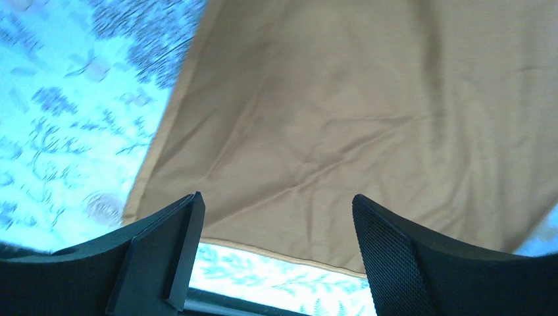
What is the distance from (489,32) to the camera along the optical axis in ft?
0.755

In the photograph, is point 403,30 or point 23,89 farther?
point 403,30

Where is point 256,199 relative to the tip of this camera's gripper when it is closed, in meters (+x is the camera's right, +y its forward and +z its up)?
(-0.019, 0.096, -0.014)

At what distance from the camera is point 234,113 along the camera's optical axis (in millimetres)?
208

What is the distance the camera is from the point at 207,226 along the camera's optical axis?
24.5 cm

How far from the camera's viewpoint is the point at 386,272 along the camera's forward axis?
0.100 meters

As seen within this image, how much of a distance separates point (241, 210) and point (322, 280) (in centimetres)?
14.0

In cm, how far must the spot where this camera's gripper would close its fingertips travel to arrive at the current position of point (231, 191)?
9.5

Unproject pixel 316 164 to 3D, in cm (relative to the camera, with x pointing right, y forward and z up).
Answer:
(3.1, 24.5, -0.3)

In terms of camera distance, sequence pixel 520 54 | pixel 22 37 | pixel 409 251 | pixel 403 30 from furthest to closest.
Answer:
pixel 520 54
pixel 403 30
pixel 22 37
pixel 409 251

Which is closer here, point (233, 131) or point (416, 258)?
point (416, 258)

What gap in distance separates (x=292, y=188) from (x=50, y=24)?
19.6 cm

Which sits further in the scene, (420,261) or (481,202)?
(481,202)

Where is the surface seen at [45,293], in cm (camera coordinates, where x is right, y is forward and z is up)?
(-4.5, 5.4, -2.5)

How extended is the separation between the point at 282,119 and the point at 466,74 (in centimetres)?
16.7

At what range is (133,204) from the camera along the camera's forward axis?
0.720 feet

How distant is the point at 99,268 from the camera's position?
6.5 centimetres

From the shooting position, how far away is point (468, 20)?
220mm

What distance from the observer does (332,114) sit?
0.746ft

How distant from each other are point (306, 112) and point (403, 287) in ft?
0.512

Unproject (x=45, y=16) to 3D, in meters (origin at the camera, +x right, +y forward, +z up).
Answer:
(-0.131, 0.157, 0.081)

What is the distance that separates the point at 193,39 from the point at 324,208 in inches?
7.10

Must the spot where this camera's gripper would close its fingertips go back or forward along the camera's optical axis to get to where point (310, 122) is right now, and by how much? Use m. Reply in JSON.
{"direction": "forward", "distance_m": 0.077}

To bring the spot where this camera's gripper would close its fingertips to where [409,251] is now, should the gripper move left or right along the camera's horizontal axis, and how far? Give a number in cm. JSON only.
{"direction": "right", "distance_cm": 4.0}

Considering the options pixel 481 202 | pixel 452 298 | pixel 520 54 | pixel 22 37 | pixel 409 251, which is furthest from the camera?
pixel 481 202

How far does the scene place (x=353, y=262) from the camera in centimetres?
31.5

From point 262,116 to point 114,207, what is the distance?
134mm
